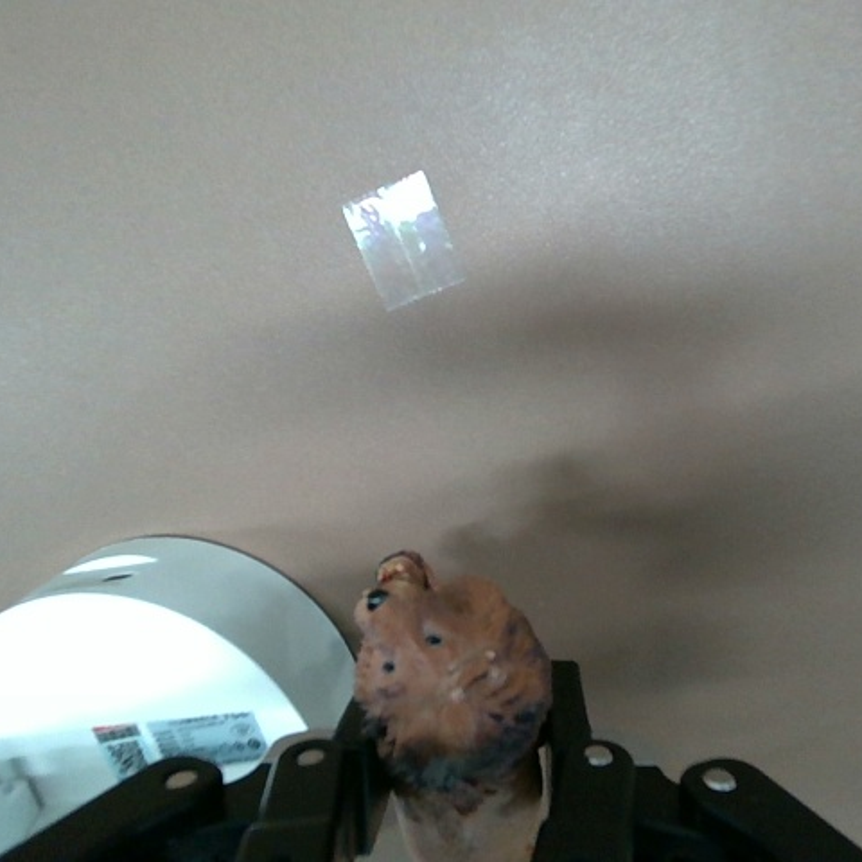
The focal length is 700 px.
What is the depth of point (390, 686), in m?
0.113
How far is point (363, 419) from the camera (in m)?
0.196
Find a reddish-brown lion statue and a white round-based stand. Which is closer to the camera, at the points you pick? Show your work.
Reddish-brown lion statue: pixel (453, 683), depth ≈ 11.0 cm
White round-based stand: pixel (135, 674), depth ≈ 18.9 cm
Comparison: 11.0 < 18.9
Answer: reddish-brown lion statue
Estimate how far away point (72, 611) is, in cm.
18.2
